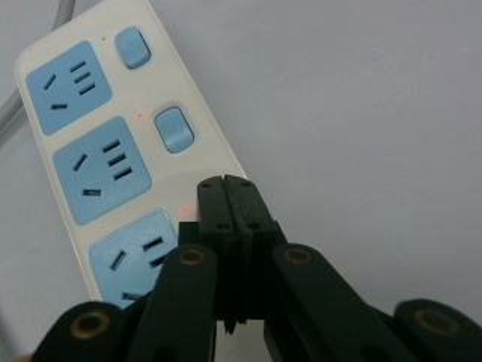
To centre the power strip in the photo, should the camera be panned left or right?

left

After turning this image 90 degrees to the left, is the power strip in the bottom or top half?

bottom

